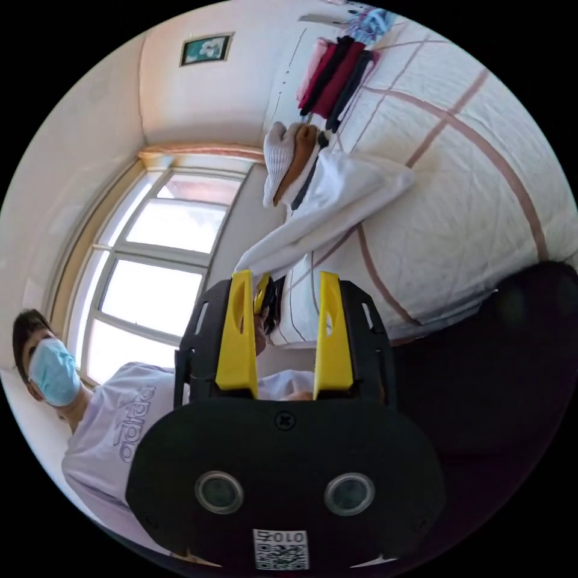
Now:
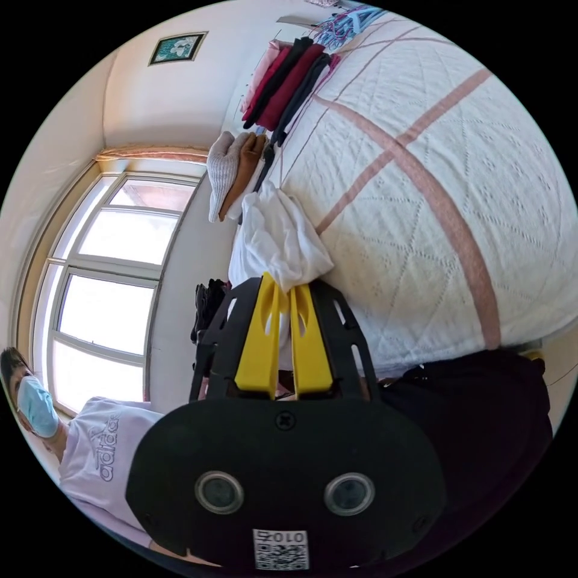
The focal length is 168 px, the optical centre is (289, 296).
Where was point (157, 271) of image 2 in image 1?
[206, 259]
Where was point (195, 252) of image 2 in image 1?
[245, 241]
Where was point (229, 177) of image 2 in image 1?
[285, 162]
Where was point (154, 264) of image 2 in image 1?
[202, 252]
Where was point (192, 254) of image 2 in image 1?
[241, 243]
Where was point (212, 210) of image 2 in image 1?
[267, 194]
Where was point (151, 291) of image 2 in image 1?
[199, 276]
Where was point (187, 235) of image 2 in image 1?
[236, 225]
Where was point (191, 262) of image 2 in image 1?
[241, 250]
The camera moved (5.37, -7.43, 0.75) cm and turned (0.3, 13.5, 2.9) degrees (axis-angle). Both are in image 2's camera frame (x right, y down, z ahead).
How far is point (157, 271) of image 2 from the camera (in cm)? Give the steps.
In image 1: (206, 259)
Lens distortion: too large to triangulate
Depth: about 113.3 cm
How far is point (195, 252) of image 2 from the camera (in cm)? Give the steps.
In image 1: (245, 241)
Lens distortion: too large to triangulate
Depth: about 121.1 cm
